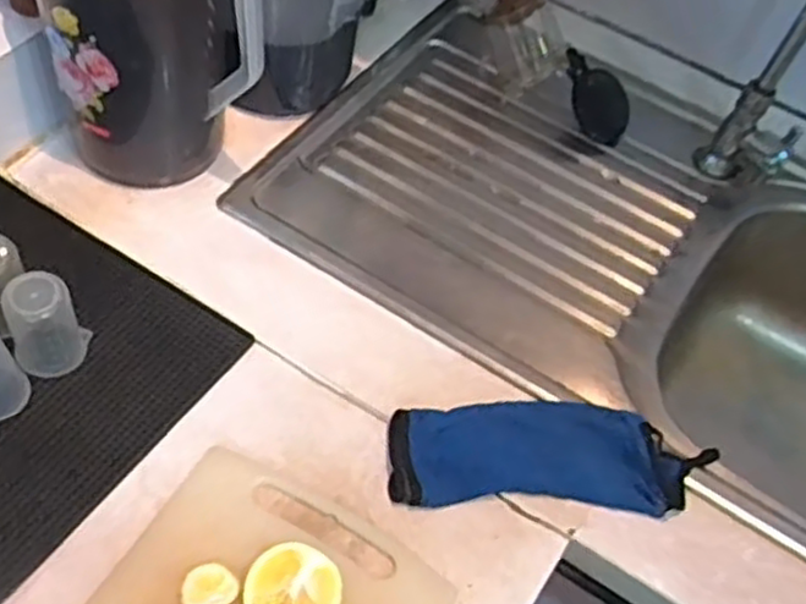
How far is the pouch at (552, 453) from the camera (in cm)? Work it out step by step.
Edges: (387, 442), (720, 457)
True size ≈ 25.3 cm
Apparent size = √((720 − 387)² + (457 − 442)²) = 333 px
Focal length ≈ 840 px
Distance from the camera = focal length × true size / apparent size = 840 × 25.3 / 333 = 63.8 cm
